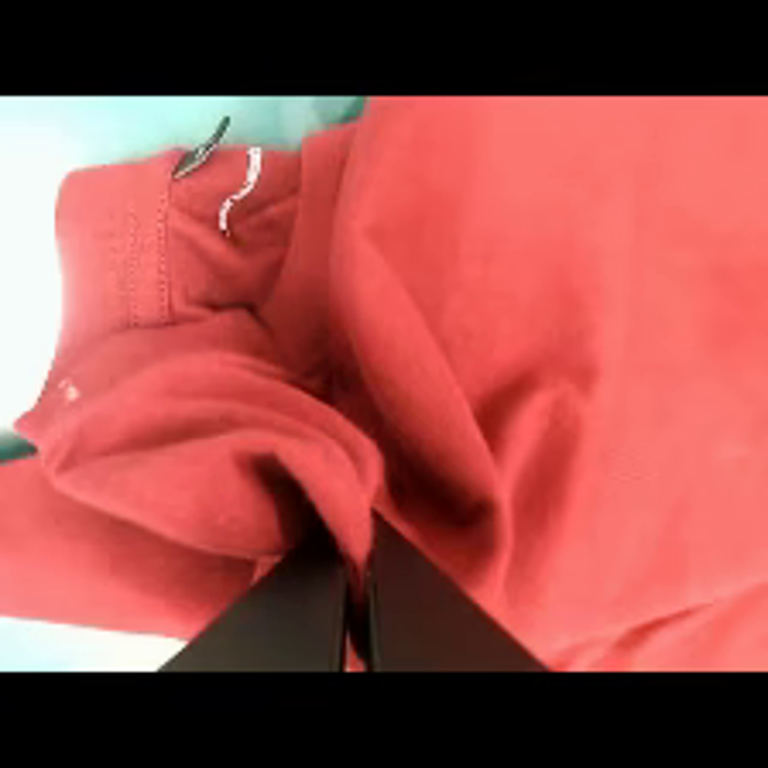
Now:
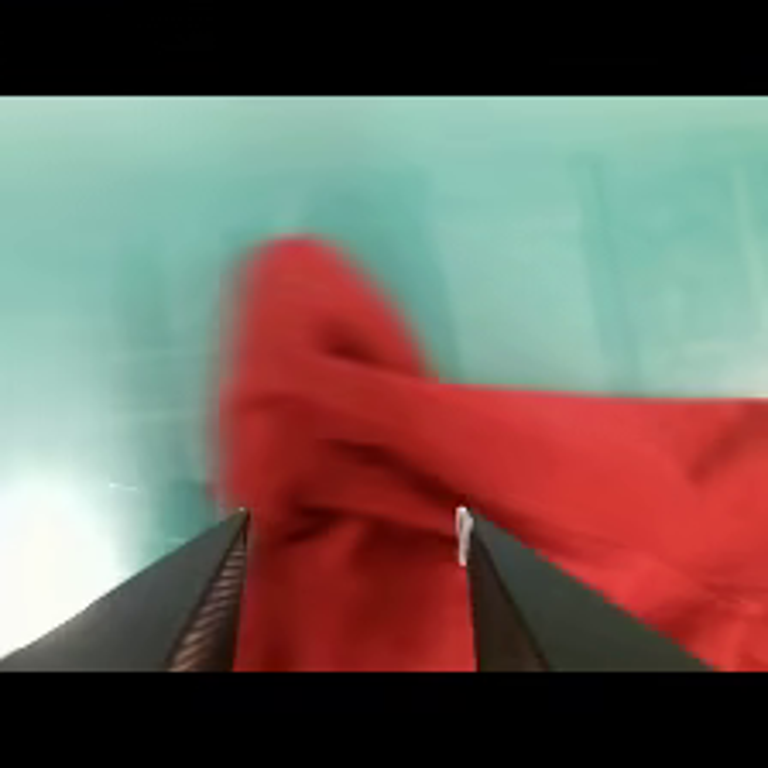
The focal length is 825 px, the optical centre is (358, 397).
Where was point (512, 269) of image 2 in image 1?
out of view
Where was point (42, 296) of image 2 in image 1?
out of view
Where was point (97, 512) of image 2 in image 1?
out of view
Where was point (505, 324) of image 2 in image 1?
out of view
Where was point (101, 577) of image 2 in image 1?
out of view
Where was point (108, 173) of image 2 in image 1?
out of view
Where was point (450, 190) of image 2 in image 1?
out of view
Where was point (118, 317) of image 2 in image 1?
out of view
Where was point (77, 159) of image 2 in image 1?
out of view
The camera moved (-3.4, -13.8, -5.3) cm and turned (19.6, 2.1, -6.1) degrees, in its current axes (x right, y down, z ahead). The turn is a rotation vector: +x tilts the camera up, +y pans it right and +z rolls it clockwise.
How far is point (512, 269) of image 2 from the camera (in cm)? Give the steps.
Match in image 1: out of view, so can't triangulate
Depth ≈ 33.6 cm
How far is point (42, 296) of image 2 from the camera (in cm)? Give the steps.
Match in image 1: out of view, so can't triangulate
Depth ≈ 30.1 cm
